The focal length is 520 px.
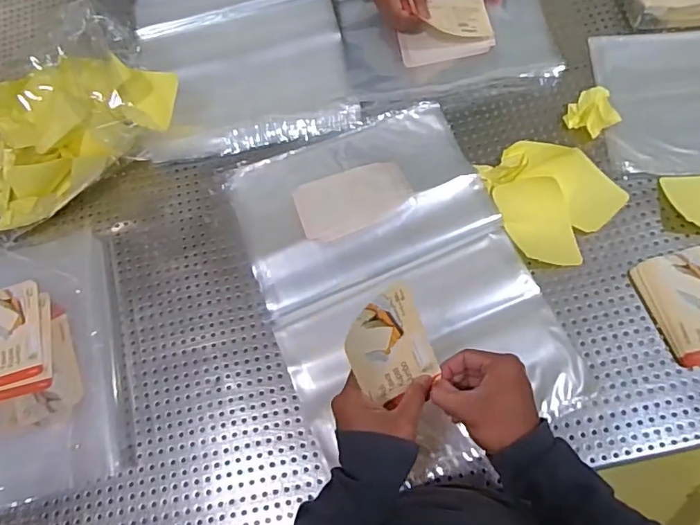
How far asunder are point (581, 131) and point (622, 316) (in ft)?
0.845

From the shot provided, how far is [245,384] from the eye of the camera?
25.19 inches

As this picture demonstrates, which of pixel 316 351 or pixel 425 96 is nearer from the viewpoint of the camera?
pixel 316 351

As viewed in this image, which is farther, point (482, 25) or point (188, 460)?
point (482, 25)

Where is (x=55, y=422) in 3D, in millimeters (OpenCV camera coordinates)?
(-352, 191, 624)

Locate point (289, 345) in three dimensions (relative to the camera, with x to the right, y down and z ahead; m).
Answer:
(-0.074, 0.101, 0.633)

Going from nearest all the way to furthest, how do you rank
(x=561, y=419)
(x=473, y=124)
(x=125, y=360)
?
1. (x=561, y=419)
2. (x=125, y=360)
3. (x=473, y=124)

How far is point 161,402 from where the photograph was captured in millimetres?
634

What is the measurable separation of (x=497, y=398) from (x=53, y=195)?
0.615 meters

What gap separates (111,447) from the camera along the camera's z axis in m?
0.604

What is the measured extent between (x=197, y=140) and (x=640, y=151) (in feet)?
2.007

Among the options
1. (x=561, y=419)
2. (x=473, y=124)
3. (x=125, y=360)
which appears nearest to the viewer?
(x=561, y=419)

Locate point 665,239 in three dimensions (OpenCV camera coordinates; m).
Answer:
(0.397, -0.029, 0.658)

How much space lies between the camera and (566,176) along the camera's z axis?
2.223 feet

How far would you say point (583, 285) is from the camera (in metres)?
0.653

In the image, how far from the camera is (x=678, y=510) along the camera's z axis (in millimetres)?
1240

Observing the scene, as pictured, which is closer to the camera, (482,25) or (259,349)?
(259,349)

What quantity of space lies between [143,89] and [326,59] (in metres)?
0.306

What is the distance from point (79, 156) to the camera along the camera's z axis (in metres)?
0.696

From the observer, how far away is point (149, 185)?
2.468 feet

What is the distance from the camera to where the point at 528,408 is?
0.461 meters

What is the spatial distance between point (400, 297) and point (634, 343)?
352mm

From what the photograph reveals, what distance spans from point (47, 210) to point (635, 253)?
775 millimetres
